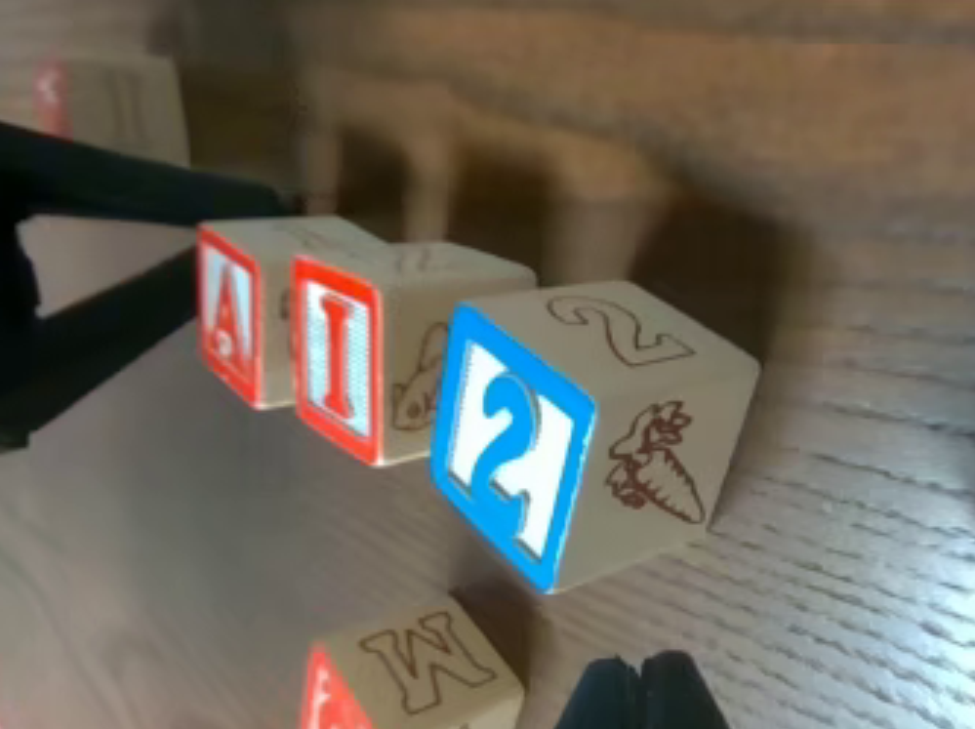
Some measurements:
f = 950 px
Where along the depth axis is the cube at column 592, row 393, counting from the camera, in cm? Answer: Estimated at 10.9 centimetres.
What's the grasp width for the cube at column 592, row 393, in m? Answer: My estimate is 0.040 metres.
